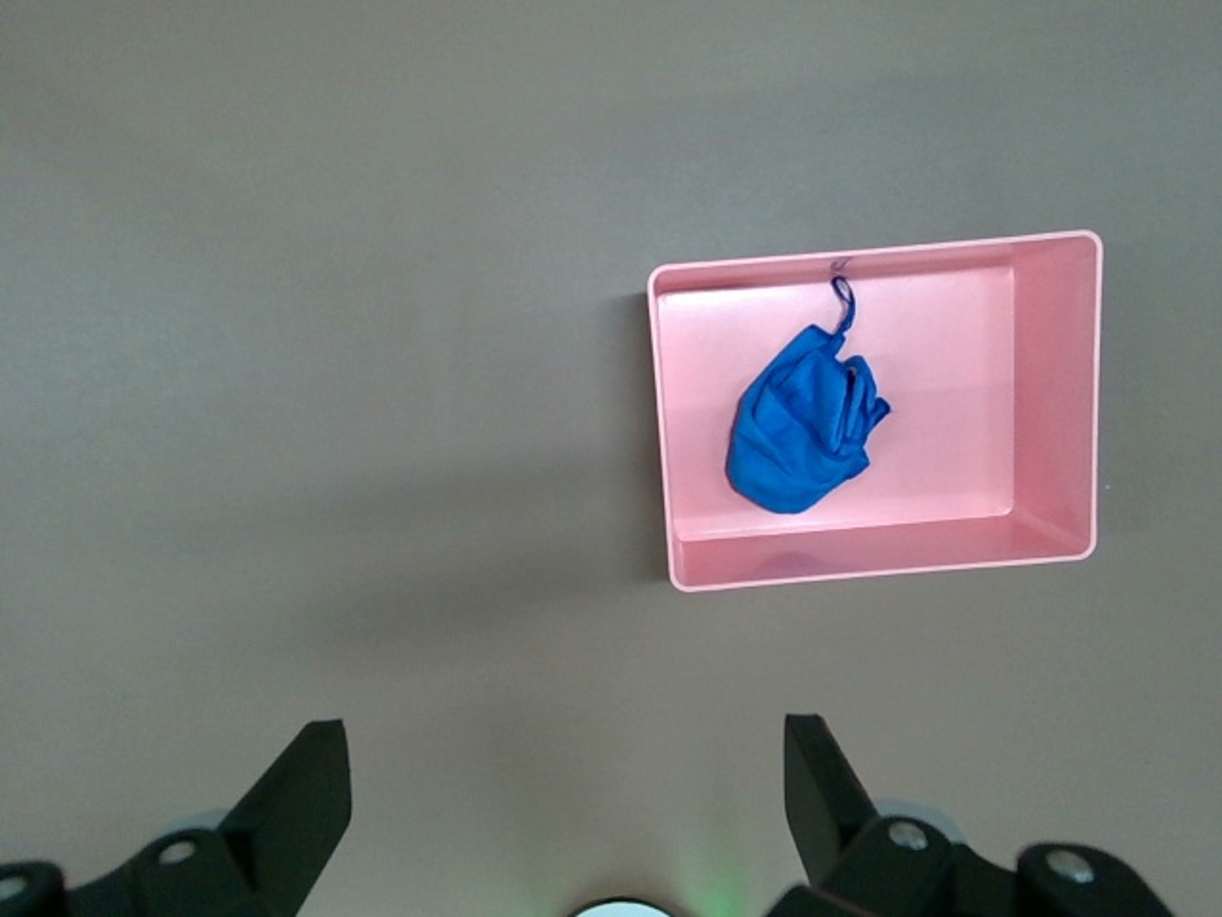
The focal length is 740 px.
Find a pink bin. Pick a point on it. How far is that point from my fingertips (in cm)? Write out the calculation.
Where the fingertips would meet: pixel (567, 730), depth ≈ 16.4 cm
Pink bin: pixel (978, 333), depth ≈ 61.8 cm
Forward = object depth - fingertip depth = 61.8 - 16.4 = 45.4 cm
Right of the fingertips ≈ 31.6 cm
Down from the fingertips ≈ -16.7 cm
Straight-line distance = sqrt(forward^2 + right^2 + down^2) = sqrt(45.4^2 + 31.6^2 + (-16.7)^2) = 57.8 cm
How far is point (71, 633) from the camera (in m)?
0.677
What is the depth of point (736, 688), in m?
0.675
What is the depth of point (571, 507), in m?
0.649
